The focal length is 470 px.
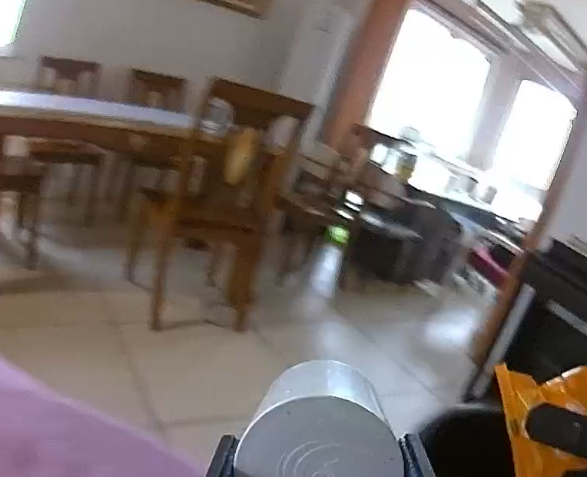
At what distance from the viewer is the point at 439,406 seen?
1.946 m

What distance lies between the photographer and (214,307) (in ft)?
7.299

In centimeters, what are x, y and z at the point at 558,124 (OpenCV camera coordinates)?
(250.1, -122.1, 400.8)

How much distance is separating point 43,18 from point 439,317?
11.303 feet

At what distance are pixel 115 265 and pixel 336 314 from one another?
3.976ft

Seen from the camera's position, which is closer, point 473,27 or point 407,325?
point 407,325

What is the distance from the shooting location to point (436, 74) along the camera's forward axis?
4199mm

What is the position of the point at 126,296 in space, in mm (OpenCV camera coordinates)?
(-772, 243, 2087)

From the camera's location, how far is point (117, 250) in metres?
2.531

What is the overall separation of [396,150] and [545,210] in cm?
102.8

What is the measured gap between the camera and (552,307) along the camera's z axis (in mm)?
1871

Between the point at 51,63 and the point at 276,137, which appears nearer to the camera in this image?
the point at 276,137

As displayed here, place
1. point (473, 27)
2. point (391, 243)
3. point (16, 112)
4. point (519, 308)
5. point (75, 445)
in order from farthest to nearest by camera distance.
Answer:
point (473, 27) > point (391, 243) > point (519, 308) > point (16, 112) > point (75, 445)

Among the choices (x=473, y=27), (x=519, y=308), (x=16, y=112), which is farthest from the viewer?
(x=473, y=27)

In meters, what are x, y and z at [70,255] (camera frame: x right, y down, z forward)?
(-1.173, 0.045, 2.312)

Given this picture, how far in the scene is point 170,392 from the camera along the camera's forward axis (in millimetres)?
1526

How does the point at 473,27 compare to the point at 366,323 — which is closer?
the point at 366,323

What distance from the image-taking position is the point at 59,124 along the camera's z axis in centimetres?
168.5

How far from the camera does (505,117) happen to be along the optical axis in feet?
14.602

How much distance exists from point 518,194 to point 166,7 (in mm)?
3391

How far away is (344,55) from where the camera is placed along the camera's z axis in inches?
144.36

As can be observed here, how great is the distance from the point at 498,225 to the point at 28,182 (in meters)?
3.277

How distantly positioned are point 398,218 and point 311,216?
0.666 m
